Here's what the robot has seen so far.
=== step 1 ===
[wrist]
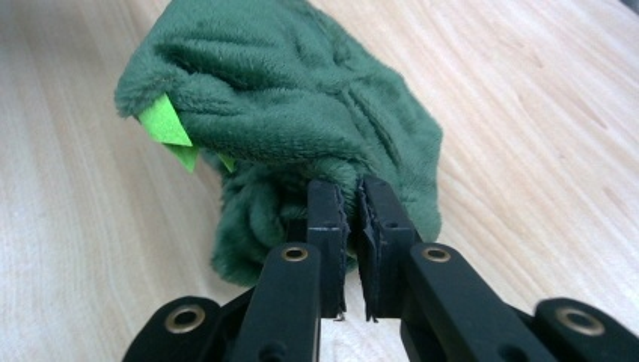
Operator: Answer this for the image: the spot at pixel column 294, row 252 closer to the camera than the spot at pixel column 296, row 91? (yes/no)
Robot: yes
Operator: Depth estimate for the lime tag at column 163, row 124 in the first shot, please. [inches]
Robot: 3.6
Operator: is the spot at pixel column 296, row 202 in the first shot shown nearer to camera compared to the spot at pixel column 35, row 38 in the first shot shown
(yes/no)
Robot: yes
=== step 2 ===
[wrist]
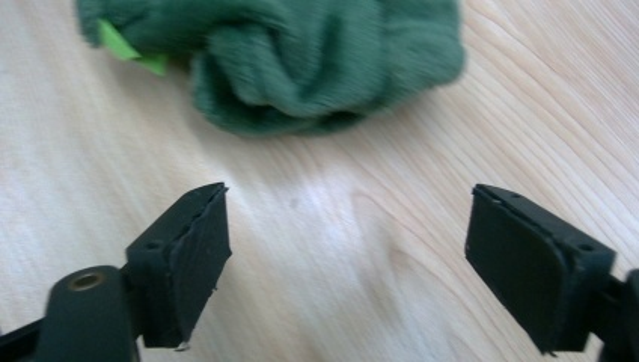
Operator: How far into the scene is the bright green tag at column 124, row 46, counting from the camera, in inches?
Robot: 4.5
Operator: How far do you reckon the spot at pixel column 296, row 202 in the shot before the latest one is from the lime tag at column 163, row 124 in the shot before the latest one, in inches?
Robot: 2.1
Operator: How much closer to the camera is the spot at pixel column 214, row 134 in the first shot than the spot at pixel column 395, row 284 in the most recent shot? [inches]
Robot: 1.4
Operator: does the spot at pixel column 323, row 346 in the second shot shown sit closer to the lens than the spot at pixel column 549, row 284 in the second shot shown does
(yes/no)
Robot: no
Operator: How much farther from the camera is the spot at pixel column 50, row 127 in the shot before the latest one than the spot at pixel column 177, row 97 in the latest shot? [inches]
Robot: 1.5
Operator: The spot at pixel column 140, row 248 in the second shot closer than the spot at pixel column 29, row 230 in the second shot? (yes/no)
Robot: yes
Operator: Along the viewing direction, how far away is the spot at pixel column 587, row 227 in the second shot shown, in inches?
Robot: 5.9
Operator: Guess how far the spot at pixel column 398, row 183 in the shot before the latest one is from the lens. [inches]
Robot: 5.4
